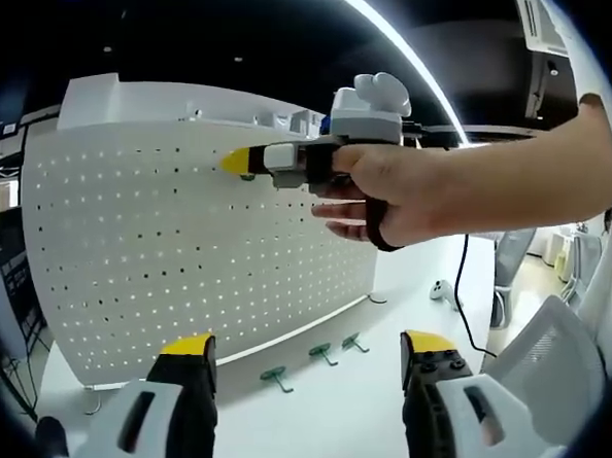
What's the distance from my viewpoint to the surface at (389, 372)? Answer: 28.6 centimeters
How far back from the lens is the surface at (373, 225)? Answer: 18.6 centimeters
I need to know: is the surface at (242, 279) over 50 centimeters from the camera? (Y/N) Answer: N
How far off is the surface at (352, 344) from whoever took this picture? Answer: 37.0 centimeters
